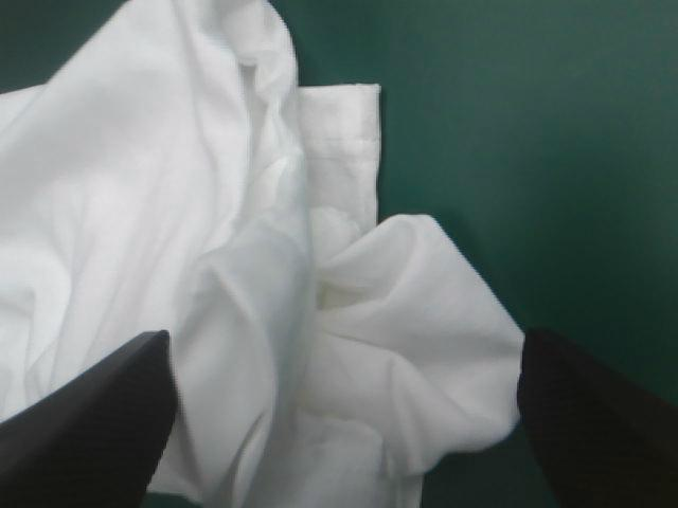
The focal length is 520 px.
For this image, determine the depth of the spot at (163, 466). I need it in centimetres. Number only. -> 12.8
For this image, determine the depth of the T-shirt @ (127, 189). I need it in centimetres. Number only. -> 17.5
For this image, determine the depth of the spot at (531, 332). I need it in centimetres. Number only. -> 11.6
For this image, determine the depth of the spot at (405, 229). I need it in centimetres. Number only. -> 14.5
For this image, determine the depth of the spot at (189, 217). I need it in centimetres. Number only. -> 16.1
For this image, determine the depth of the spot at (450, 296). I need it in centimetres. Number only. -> 14.1
